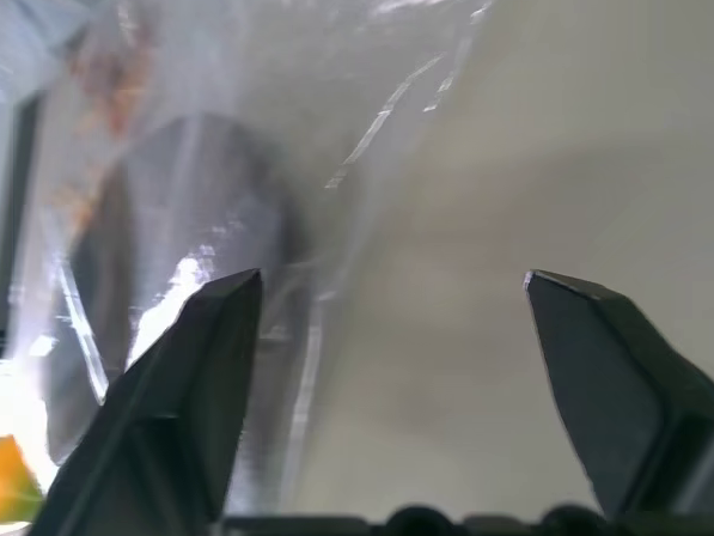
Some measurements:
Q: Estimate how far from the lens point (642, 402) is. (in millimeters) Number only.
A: 66
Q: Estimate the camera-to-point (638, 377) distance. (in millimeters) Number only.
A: 67
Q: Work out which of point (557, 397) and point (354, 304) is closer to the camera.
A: point (557, 397)
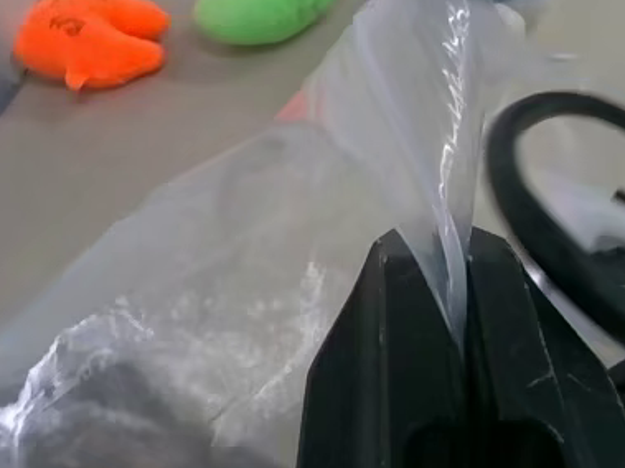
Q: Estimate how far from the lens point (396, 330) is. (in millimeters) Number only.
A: 68
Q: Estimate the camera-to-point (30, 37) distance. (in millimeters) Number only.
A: 431
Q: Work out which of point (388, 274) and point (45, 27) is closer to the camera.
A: point (388, 274)
